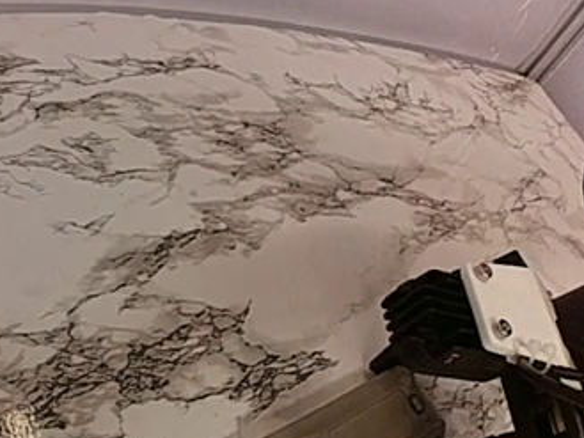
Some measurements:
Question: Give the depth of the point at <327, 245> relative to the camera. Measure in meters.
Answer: 0.382 meters

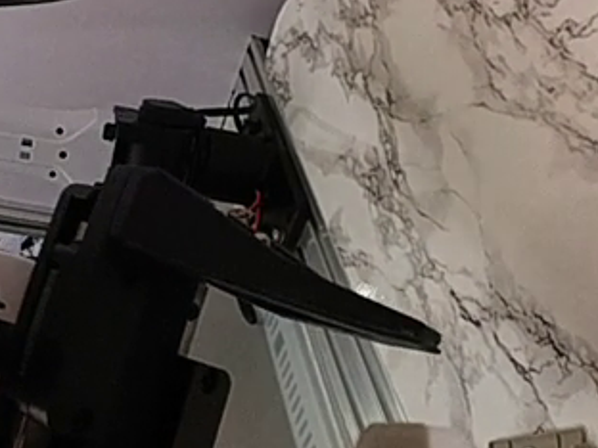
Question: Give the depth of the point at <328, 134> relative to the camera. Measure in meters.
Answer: 0.486 meters

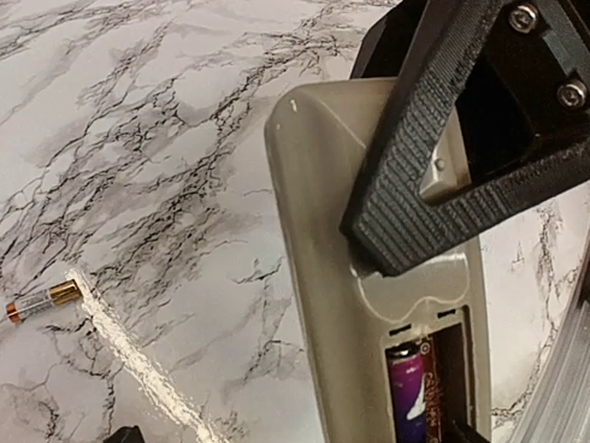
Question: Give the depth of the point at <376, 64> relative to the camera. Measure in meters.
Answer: 0.107 meters

